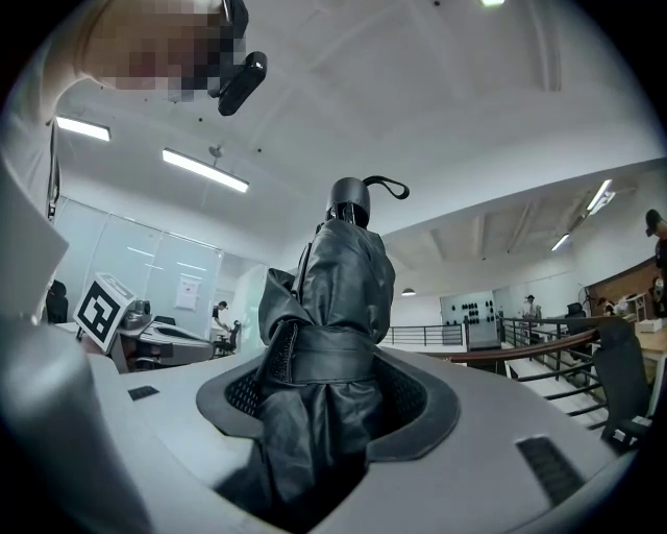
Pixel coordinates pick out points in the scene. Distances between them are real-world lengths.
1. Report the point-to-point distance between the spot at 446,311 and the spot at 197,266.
925 cm
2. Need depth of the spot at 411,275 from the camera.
696 cm
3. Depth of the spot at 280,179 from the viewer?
269 cm
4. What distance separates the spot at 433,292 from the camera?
616 cm
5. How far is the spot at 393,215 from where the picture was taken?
169 cm
